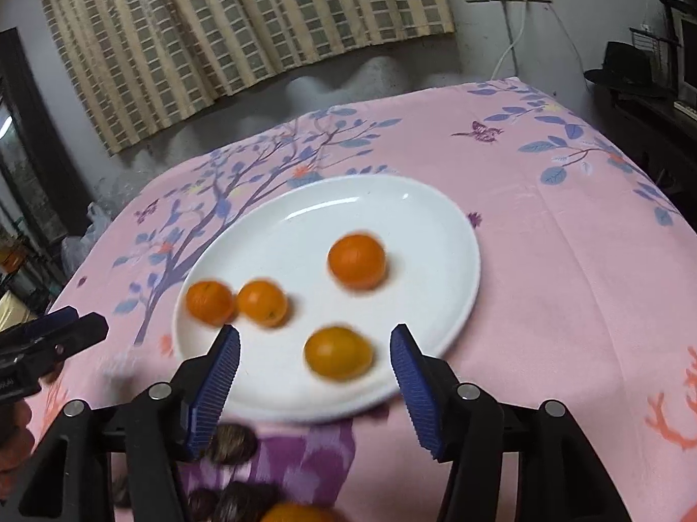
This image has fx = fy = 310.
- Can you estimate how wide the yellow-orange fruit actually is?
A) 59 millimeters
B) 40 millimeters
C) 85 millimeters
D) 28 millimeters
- B
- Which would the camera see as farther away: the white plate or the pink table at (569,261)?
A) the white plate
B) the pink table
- A
